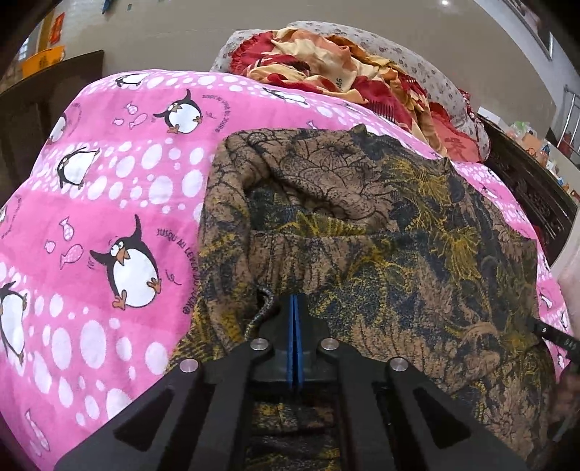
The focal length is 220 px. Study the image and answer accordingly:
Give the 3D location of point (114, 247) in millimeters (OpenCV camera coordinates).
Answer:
(-107, 3, 106)

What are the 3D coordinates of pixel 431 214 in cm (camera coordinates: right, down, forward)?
(12.8, -2.6, 17.1)

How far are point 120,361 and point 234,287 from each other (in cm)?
7.3

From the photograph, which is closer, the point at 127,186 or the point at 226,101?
the point at 127,186

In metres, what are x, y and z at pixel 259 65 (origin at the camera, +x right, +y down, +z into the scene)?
(-0.071, -0.420, 0.402)

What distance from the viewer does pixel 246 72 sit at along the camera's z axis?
16.72 inches

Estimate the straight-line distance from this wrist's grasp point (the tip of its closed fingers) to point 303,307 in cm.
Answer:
3.0

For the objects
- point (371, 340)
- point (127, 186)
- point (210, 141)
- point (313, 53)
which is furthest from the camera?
point (313, 53)

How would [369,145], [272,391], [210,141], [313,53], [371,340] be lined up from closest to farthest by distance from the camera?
[272,391]
[371,340]
[210,141]
[369,145]
[313,53]

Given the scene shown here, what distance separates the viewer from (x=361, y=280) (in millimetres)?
124

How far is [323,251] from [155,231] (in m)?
0.104

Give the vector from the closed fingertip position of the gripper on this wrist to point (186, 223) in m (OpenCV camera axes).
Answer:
(-0.065, -0.047, 0.002)

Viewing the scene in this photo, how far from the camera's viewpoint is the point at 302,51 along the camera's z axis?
417 millimetres

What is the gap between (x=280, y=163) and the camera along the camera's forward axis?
0.150 meters

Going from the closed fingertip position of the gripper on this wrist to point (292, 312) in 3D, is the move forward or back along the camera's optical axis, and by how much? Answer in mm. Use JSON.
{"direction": "back", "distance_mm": 32}

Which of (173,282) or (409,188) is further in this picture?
(409,188)

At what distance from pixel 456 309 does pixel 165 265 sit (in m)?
0.197

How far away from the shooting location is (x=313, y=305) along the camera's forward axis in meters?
0.112

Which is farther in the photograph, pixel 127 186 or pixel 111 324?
pixel 127 186

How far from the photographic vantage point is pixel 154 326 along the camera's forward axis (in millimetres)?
92

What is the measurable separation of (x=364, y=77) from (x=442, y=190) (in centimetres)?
56.6

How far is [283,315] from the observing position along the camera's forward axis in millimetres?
96

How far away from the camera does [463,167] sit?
1.321 feet

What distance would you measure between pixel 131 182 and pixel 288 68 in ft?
1.312

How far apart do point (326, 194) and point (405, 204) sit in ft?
0.238

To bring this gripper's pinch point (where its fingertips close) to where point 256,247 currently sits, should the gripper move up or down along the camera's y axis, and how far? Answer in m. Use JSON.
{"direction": "up", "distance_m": 0.032}

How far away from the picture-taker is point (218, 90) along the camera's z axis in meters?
0.174
